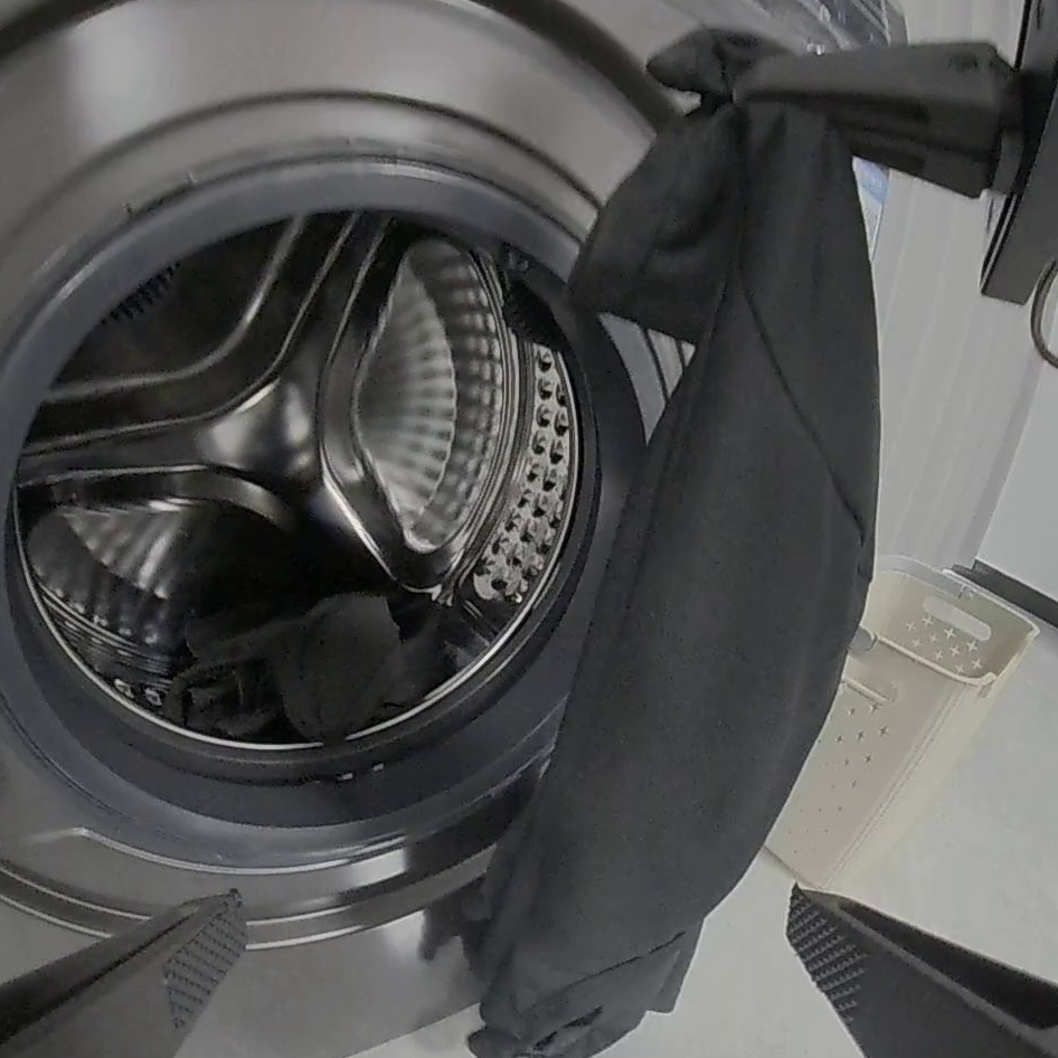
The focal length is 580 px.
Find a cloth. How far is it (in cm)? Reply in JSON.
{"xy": [329, 666], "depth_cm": 34.6}
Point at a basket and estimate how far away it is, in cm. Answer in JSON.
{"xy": [970, 648], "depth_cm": 73.0}
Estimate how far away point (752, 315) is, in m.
0.129
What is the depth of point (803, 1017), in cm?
49.8
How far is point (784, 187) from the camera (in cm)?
11.8
